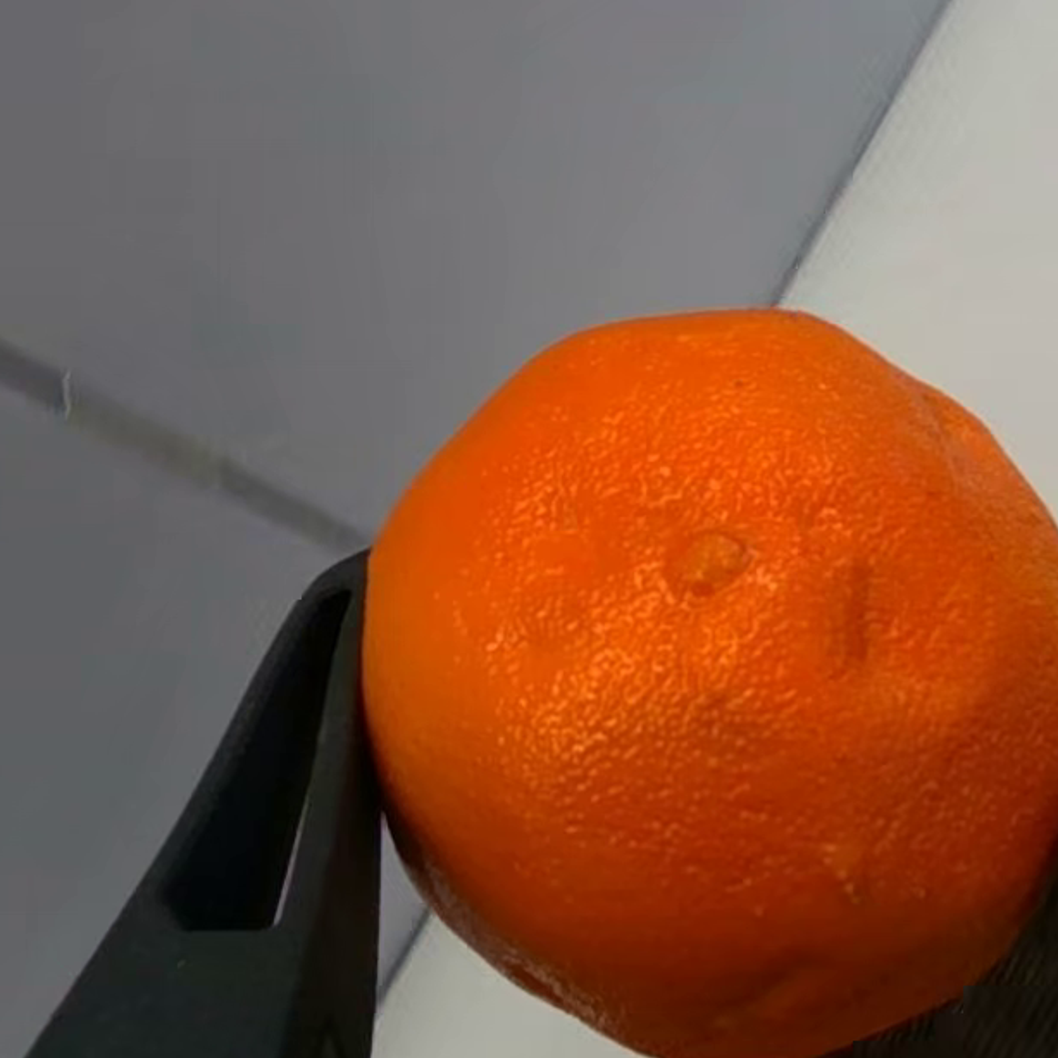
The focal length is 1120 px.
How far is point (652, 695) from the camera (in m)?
0.081
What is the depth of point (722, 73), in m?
0.374
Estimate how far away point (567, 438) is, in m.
0.093
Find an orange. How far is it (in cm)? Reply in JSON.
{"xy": [736, 641], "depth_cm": 8.2}
